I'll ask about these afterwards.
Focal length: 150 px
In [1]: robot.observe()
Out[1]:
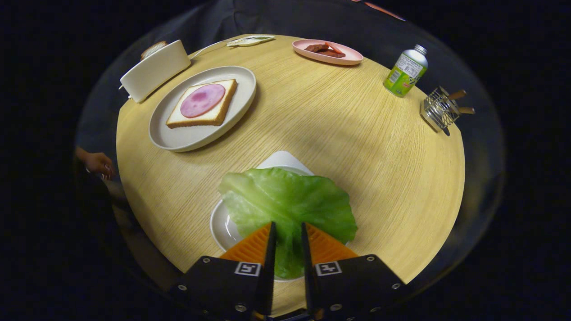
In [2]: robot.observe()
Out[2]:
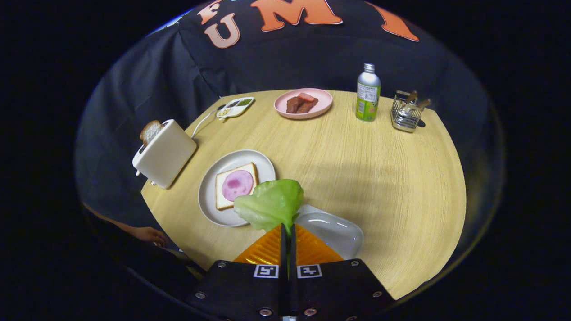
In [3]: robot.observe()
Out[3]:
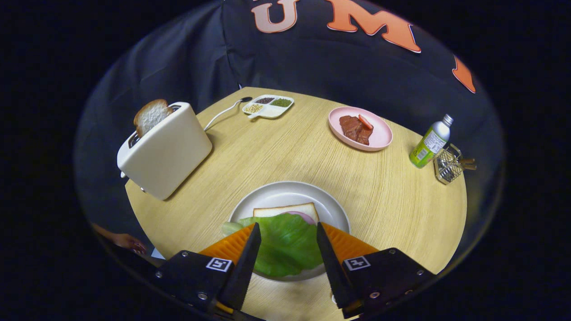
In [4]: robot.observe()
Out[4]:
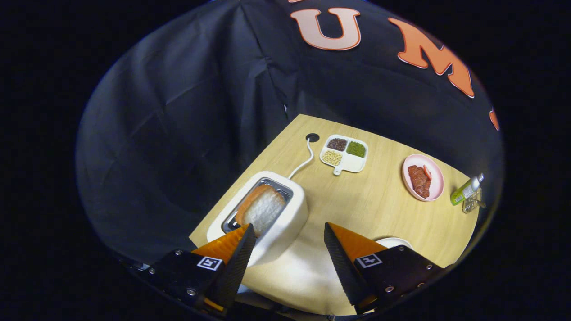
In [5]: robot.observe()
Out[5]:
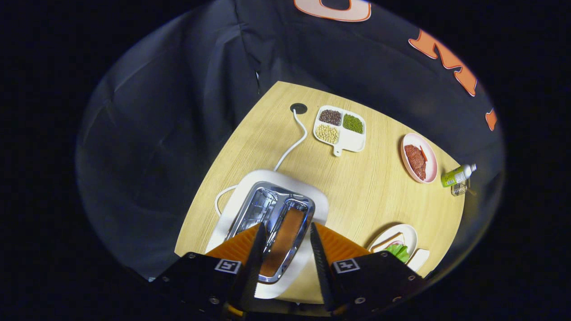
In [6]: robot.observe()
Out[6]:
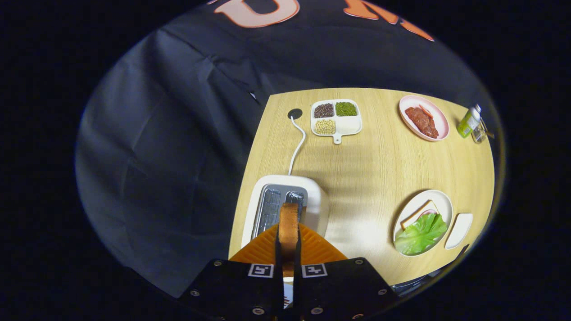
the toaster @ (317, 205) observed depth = 19.1cm.
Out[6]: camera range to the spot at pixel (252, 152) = 51.2cm.
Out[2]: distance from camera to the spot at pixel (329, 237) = 20.6cm.
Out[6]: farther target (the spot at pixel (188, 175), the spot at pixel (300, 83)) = The spot at pixel (300, 83).
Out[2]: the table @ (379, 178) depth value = 25.4cm.
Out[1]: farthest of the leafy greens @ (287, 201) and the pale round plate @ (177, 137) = The pale round plate.
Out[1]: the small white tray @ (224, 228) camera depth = 14.8cm.
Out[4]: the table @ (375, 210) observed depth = 33.9cm.
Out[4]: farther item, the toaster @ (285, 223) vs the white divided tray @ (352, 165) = The white divided tray.
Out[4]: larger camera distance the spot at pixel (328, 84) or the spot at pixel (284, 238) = The spot at pixel (328, 84).
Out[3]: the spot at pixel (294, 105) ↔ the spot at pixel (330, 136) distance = 22.7cm.
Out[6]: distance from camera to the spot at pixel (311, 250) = 8.9cm.
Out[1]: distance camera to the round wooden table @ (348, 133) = 19.8cm.
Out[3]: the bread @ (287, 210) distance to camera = 23.0cm.
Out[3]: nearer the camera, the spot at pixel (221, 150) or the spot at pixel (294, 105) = The spot at pixel (221, 150).
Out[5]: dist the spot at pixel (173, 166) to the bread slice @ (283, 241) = 66.8cm.
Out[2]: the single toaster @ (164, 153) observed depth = 35.1cm.
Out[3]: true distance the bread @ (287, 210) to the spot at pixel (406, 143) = 43.3cm.
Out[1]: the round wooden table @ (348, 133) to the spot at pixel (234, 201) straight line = 18.2cm.
